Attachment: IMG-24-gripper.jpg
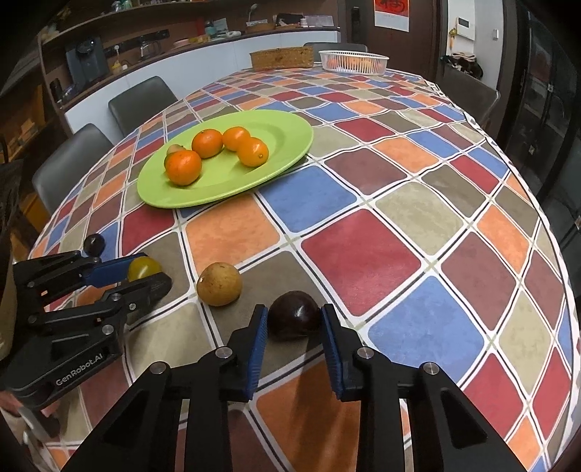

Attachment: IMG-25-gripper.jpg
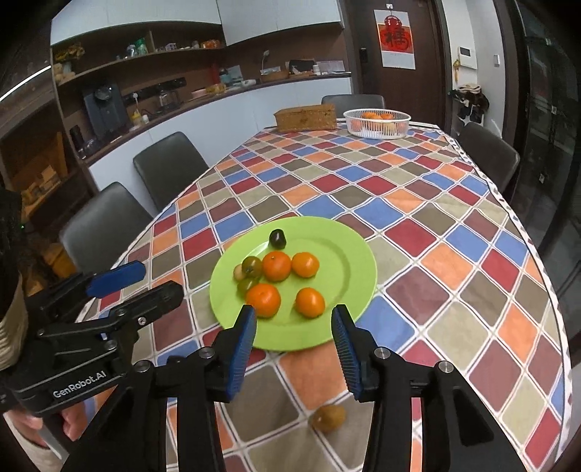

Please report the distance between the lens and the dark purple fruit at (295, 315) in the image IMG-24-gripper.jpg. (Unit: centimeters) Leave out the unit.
11.1

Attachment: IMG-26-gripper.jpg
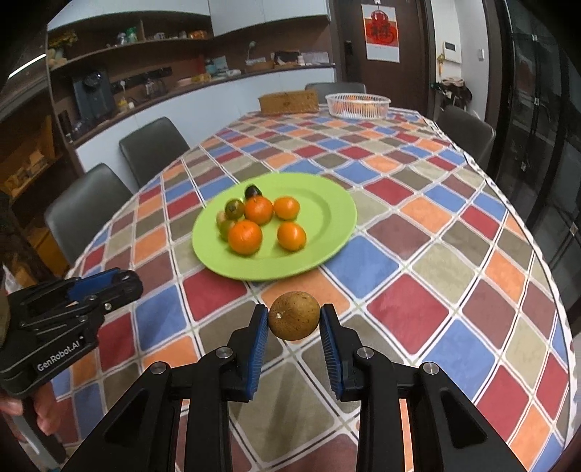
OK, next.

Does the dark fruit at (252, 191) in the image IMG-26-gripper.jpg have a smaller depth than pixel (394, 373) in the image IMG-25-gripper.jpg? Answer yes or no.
no

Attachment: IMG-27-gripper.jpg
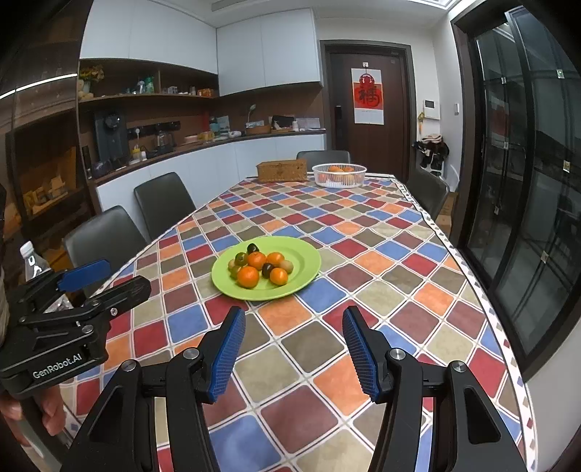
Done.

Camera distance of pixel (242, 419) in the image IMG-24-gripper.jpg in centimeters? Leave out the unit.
9.5

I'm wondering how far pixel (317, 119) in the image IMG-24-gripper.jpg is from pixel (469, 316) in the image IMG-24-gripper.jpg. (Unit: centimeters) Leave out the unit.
31.3

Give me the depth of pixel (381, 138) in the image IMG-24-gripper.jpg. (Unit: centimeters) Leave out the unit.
25.1

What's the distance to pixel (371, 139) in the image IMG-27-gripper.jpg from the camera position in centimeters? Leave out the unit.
214.9

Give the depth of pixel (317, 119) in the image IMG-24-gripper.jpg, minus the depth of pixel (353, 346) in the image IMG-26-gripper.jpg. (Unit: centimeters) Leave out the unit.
21.1

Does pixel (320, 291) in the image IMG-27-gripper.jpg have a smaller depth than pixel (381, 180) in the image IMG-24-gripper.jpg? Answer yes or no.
no

